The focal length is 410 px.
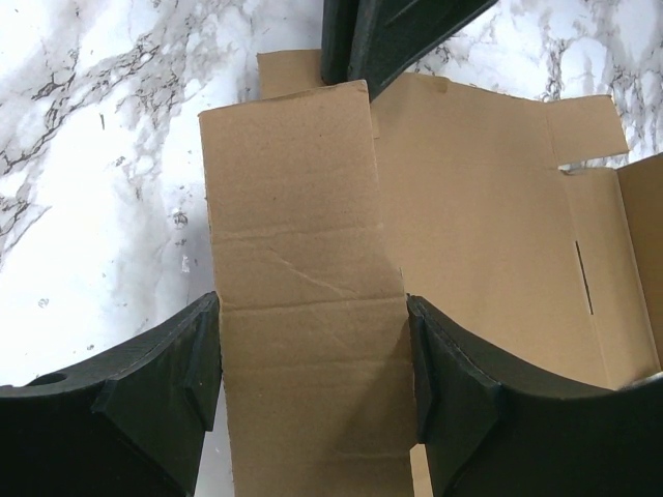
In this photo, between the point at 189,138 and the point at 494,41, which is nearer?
the point at 189,138

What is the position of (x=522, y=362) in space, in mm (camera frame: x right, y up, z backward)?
(39, -23, -85)

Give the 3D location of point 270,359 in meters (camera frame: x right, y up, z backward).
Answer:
(-0.021, -0.034, -0.130)

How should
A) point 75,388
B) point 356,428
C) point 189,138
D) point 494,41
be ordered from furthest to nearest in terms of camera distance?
point 494,41, point 189,138, point 356,428, point 75,388

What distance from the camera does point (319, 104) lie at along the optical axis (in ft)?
0.427

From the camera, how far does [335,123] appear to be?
0.129 m

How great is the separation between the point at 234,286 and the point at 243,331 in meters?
0.015

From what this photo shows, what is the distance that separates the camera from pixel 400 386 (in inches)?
4.94

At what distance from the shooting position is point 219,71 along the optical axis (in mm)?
243

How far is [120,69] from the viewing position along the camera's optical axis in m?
0.222

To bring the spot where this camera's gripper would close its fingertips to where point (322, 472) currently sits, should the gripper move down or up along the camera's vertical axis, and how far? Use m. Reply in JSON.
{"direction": "down", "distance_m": 0.050}

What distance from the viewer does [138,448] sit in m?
0.078

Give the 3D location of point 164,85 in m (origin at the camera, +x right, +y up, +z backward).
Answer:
(-0.097, 0.096, -0.229)

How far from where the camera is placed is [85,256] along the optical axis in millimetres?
201

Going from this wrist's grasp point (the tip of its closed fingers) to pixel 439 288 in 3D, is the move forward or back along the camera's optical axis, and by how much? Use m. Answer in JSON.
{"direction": "forward", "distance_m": 0.089}

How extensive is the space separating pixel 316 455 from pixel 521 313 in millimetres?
179

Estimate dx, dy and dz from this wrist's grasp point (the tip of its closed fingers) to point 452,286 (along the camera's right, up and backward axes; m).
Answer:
(0.076, -0.001, -0.092)

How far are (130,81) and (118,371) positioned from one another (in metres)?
0.200

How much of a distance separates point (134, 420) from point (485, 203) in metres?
0.236

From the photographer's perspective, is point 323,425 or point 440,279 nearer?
point 323,425

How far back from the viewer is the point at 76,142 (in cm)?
20.8

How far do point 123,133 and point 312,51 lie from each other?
0.110 m

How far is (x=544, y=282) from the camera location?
0.264m

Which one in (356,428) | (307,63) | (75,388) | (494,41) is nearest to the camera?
(75,388)

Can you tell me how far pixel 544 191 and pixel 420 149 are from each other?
95mm

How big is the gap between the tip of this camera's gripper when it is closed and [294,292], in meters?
0.021

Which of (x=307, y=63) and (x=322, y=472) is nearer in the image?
(x=322, y=472)
